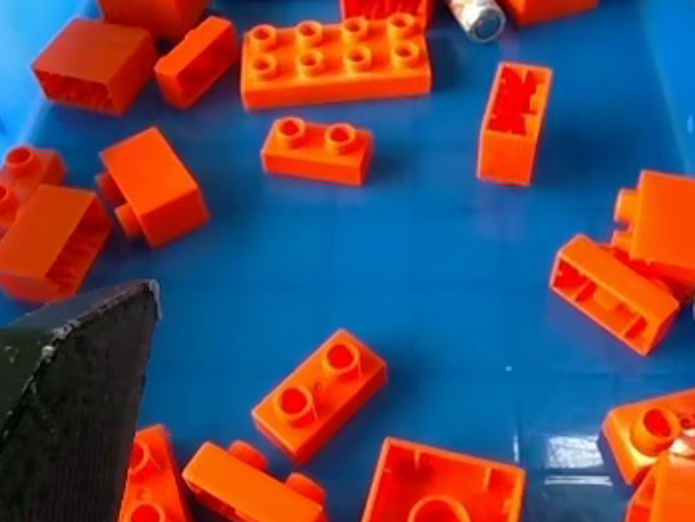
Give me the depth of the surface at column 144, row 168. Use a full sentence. The surface at column 144, row 168 lies at roughly 218 mm from the camera.
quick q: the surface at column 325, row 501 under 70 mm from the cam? no
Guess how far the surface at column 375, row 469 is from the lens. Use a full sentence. Along the camera's viewing axis, the surface at column 375, row 469 is 178 mm out.
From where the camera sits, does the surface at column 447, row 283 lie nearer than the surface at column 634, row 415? no
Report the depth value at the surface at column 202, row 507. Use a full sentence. Relative to the camera, the surface at column 202, row 507 sits at a depth of 174 mm.
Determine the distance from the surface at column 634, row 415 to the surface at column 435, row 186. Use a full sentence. The straight-line distance between the surface at column 634, row 415 and the surface at column 435, row 186 is 87 mm.
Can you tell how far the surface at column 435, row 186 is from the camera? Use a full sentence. The surface at column 435, row 186 has a depth from the camera of 228 mm.
